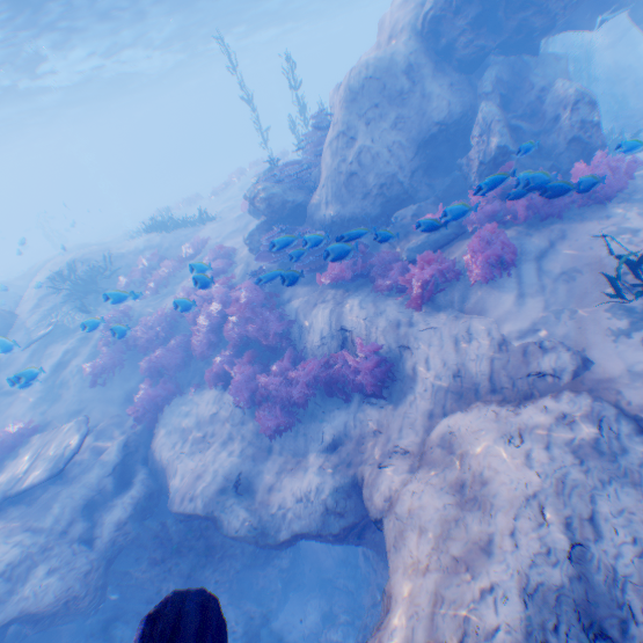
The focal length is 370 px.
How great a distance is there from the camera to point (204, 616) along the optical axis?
132 inches

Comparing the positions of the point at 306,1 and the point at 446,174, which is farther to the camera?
the point at 306,1

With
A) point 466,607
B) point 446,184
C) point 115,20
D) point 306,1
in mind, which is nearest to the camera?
point 466,607

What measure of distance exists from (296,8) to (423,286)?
40.5 m

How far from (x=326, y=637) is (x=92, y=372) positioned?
11622 millimetres

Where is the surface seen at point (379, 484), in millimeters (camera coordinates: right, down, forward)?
(1089, 3067, 6923)

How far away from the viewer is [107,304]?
1558cm

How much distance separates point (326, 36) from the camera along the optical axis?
67562 mm

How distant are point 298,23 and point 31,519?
53.9 m

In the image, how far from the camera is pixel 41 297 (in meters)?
16.7

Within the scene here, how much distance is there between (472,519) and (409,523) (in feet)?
3.29

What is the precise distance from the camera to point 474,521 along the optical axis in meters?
5.02

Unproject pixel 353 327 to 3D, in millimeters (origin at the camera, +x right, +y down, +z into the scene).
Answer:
(845, 150, 9628)

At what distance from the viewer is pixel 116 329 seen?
29.1 ft

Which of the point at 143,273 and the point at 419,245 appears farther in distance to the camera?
the point at 143,273

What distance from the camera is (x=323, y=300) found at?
1069 cm

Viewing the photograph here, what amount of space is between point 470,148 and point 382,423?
8025mm

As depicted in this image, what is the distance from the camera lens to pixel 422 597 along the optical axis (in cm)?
461

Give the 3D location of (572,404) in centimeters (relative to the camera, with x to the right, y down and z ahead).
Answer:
(399, 132, 584)

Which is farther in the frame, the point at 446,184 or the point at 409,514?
the point at 446,184

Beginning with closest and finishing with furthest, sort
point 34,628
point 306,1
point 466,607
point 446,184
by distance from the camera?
point 466,607, point 34,628, point 446,184, point 306,1

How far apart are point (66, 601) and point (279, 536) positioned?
195 inches

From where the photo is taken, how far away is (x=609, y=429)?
5454 mm
